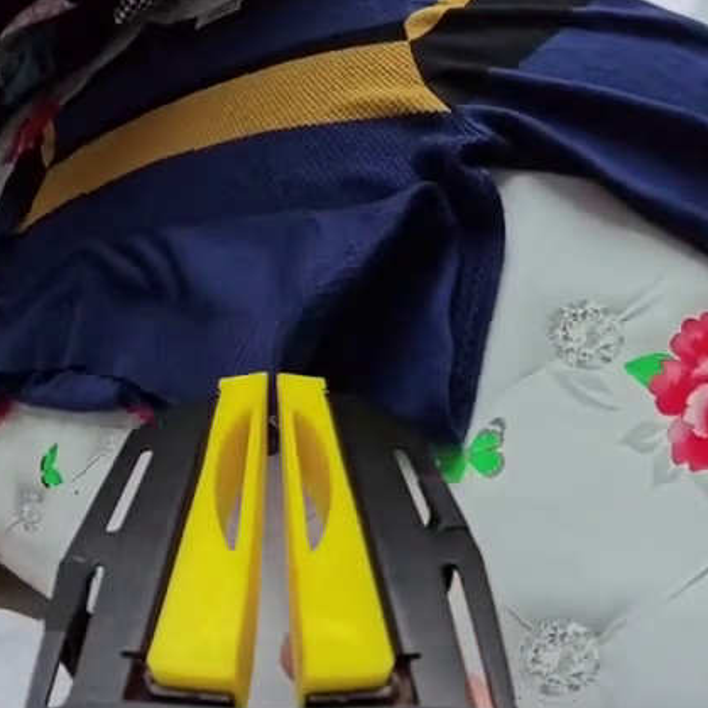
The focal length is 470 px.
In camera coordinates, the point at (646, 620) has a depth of 6.6 inches.
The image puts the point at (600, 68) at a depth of 9.8 inches.
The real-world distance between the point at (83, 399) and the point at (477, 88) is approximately 14.0 inches.
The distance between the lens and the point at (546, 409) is 8.6 inches.
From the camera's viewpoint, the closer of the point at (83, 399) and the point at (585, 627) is the point at (585, 627).
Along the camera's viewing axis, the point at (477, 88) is 10.7 inches out.
